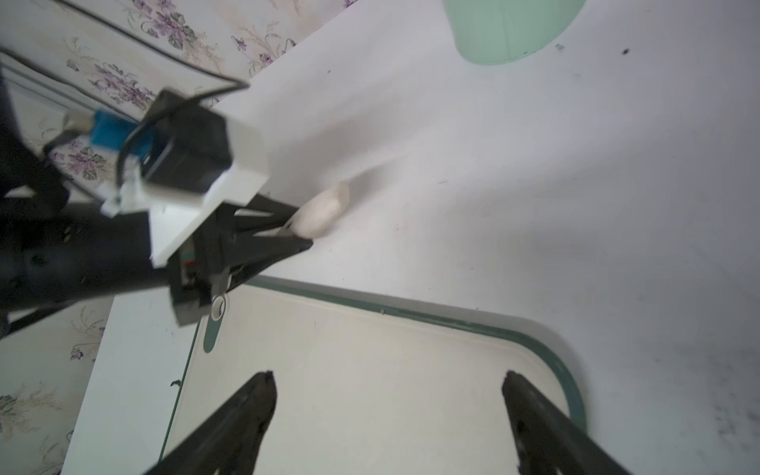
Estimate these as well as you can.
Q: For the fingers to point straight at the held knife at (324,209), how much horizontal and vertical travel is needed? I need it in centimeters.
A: Left 4.9 cm, up 0.5 cm
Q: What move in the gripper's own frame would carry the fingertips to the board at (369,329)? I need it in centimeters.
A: Left 0.9 cm, down 7.0 cm, forward 9.9 cm
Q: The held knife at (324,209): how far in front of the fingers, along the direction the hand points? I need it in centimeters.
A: Approximately 15.1 cm
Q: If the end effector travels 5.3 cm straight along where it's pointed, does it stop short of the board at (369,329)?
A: Yes
